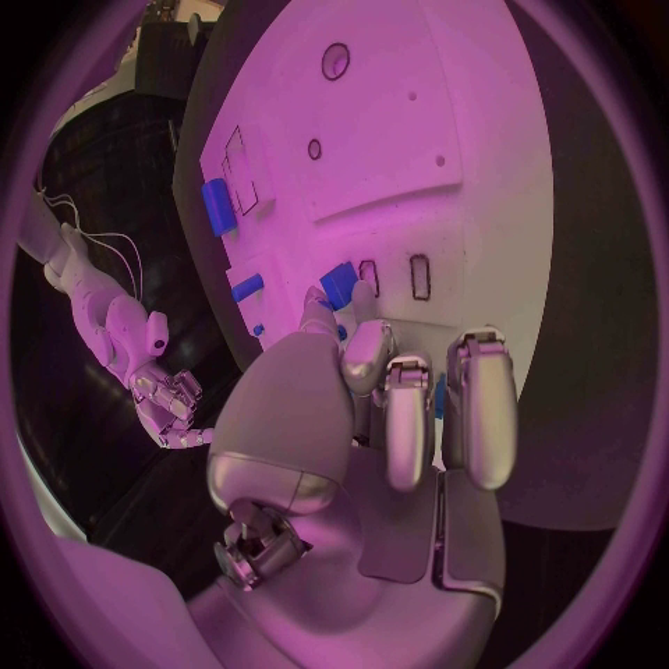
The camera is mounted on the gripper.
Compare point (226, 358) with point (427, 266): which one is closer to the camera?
point (427, 266)
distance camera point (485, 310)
9.7 centimeters
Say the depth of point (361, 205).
11.8 centimeters
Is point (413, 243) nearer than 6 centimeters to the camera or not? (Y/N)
N
